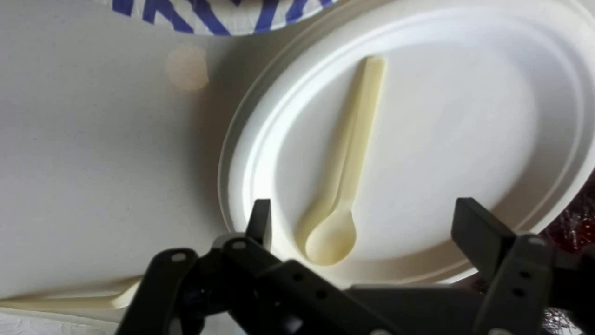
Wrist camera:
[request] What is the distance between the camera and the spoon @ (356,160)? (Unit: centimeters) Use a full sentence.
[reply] Looking through the camera, the spoon @ (356,160) is about 20.5 centimeters away.
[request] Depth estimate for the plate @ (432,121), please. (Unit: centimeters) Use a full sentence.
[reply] The camera is separated from the plate @ (432,121) by 19.8 centimeters.
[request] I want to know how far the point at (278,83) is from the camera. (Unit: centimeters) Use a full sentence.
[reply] Along the camera's viewing axis, the point at (278,83) is 16.0 centimeters out.
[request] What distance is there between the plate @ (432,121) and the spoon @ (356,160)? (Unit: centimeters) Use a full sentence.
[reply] The actual distance between the plate @ (432,121) and the spoon @ (356,160) is close to 4.9 centimeters.
